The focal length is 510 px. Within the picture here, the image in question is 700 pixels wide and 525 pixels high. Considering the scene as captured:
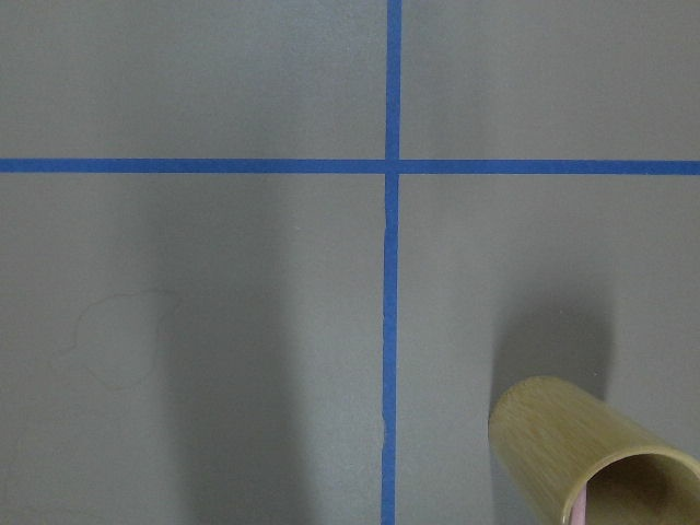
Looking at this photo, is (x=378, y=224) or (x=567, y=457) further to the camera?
(x=378, y=224)

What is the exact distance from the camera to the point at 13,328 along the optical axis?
36.5 cm

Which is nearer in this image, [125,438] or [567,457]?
[567,457]

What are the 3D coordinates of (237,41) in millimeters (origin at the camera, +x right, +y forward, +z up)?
(-79, 354, 154)

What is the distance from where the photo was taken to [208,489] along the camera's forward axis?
0.371 meters

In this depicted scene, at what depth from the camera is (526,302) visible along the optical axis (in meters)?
0.363

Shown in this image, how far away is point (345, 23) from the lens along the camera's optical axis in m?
0.353

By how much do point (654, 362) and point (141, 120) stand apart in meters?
0.406

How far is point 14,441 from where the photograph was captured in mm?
370

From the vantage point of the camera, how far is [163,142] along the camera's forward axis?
14.08 inches

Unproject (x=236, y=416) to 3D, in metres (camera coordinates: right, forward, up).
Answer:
(-0.083, 0.368, -0.113)

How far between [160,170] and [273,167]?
8.0cm

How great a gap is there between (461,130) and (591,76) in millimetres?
98

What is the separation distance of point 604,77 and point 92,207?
0.373m

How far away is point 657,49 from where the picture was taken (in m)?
0.353

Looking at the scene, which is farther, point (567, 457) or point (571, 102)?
point (571, 102)

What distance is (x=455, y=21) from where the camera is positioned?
1.156 feet

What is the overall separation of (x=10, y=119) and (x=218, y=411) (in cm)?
25.6

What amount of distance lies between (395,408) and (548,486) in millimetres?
128

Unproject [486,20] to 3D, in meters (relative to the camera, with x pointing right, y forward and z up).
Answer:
(0.094, 0.352, 0.168)

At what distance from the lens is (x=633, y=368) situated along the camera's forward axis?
1.197 ft
